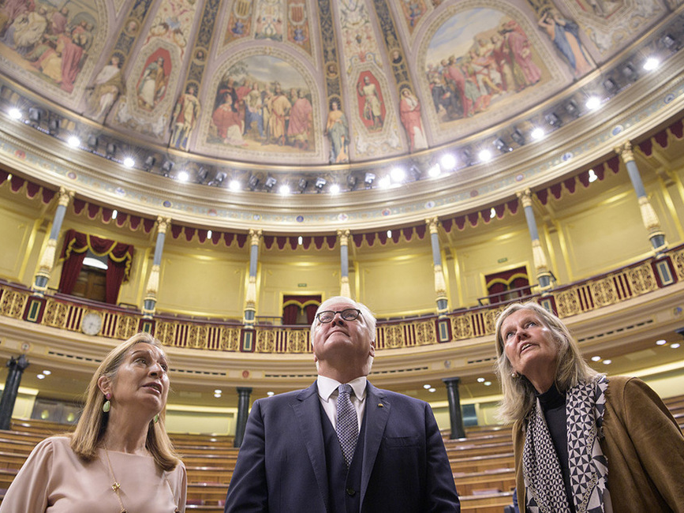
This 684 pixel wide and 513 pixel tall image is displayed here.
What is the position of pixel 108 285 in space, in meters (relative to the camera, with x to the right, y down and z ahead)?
(-6.24, 0.77, 12.66)

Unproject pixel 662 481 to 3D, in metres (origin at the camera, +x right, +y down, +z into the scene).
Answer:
(0.98, 0.69, 1.47)

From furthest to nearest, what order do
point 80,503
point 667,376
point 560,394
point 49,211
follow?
point 49,211
point 667,376
point 560,394
point 80,503

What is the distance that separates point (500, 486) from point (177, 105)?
12.8 meters

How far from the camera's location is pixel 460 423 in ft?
33.1

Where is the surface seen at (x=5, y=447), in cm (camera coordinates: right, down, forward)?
(-464, 263, 652)

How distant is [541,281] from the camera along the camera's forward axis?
1072 centimetres

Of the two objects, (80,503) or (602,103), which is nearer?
(80,503)

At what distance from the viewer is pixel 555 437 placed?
6.07ft

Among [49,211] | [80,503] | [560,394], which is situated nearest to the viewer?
[80,503]

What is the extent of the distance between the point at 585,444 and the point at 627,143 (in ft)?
35.5

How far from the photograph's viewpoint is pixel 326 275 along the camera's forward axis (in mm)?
14753

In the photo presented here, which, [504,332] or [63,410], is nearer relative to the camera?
[504,332]

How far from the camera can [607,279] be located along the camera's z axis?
9.57 m

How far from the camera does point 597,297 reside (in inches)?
378

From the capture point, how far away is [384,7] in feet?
45.6

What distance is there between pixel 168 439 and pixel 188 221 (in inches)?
451

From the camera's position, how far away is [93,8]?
12330mm

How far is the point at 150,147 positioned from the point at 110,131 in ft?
3.49

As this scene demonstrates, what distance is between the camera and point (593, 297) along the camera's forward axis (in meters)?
9.65

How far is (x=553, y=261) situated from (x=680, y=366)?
373 centimetres

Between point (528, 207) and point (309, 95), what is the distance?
7450mm

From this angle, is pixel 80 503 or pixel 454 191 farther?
pixel 454 191
